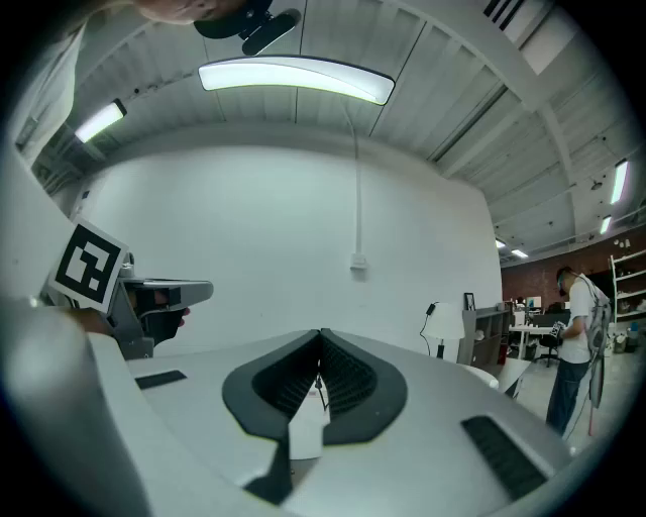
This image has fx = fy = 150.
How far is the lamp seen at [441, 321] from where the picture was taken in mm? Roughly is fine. 597
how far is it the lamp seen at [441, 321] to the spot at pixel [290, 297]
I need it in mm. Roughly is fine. 798
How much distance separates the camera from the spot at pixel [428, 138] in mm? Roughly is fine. 1114
